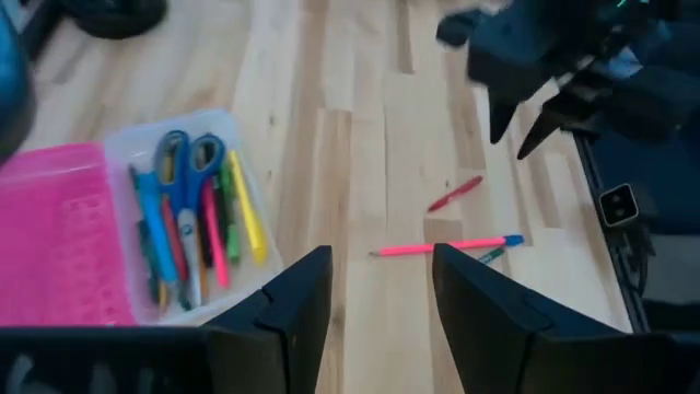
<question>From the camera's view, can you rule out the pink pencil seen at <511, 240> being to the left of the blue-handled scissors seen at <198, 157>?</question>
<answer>Yes.</answer>
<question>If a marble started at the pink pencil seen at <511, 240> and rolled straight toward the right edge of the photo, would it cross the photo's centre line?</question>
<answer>No.</answer>
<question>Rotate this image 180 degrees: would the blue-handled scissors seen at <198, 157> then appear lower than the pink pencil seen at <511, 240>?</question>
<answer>Yes.</answer>
